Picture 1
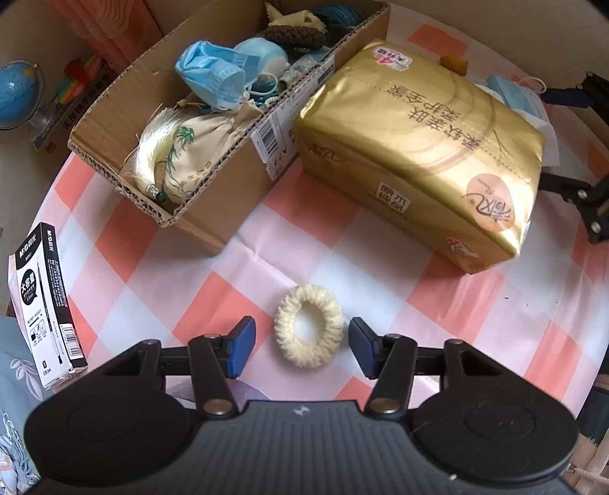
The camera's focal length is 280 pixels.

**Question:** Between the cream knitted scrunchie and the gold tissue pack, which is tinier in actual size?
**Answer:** the cream knitted scrunchie

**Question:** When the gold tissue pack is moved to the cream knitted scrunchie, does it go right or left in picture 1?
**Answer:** left

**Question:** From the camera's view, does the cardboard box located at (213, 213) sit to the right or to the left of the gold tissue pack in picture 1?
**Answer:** left

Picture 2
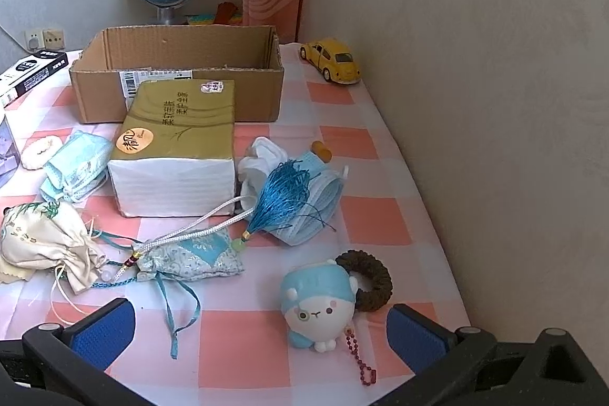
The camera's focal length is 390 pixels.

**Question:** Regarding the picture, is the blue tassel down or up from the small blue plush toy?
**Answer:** up

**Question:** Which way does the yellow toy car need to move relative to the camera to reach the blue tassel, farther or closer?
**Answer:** closer

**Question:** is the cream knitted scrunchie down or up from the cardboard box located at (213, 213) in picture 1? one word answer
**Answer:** down

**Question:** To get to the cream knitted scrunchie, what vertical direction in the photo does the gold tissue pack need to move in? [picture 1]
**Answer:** down

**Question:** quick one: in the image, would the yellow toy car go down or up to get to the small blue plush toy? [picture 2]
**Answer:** down

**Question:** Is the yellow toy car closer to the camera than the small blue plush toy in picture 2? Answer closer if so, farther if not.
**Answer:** farther

